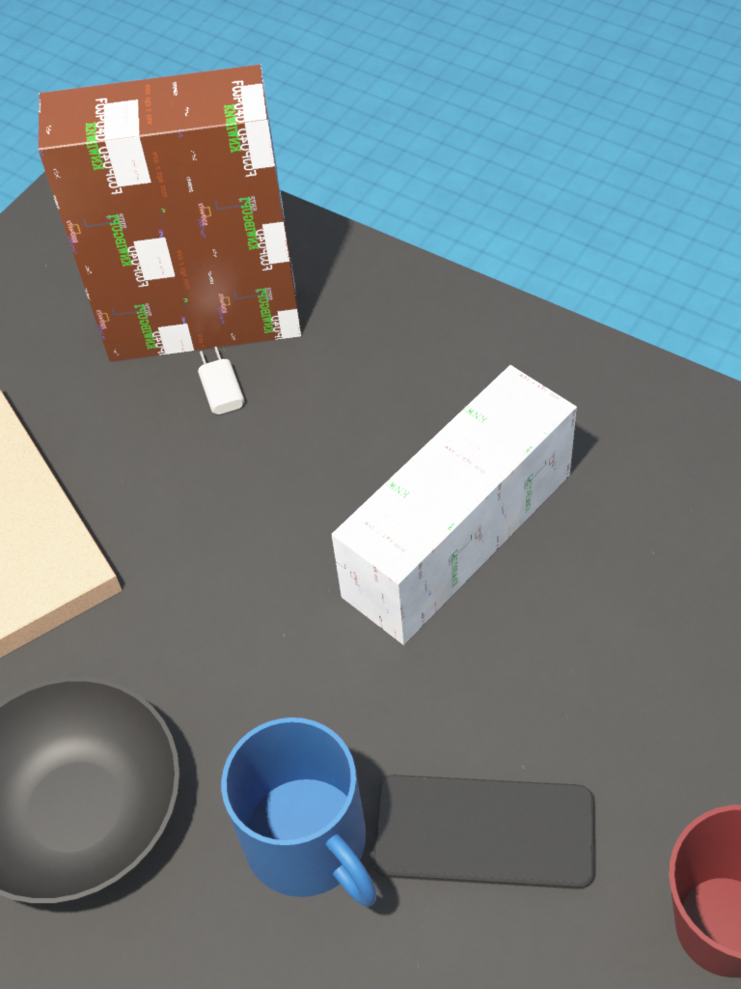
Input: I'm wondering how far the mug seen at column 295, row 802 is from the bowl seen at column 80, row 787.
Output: Around 14.7 centimetres.
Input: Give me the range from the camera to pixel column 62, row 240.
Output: It's 122.9 centimetres away.
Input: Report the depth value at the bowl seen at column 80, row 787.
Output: Its depth is about 93.0 centimetres.
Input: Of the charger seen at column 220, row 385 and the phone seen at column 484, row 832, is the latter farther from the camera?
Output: No
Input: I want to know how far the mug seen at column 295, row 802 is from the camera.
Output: It's roughly 91.5 centimetres from the lens.
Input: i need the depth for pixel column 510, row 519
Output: It's about 100.6 centimetres away.
